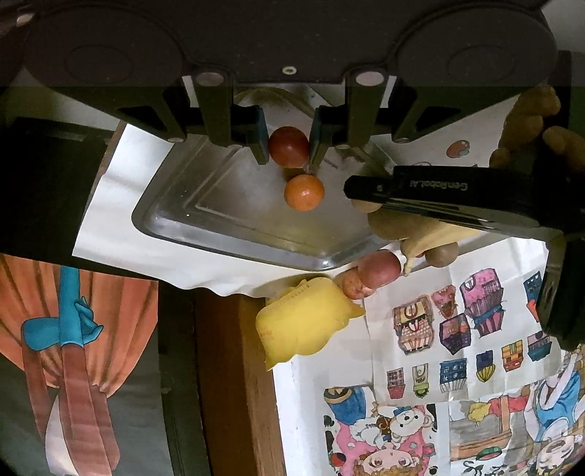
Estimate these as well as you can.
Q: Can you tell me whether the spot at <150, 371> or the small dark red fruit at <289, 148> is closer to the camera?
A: small dark red fruit at <289, 148>
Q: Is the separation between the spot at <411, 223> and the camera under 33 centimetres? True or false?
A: True
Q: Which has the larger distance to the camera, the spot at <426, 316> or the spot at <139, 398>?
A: spot at <139, 398>
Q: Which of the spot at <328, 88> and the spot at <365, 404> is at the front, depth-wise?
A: spot at <328, 88>
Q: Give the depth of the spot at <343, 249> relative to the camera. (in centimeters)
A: 39.2
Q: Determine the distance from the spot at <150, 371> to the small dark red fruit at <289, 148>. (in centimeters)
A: 71.6
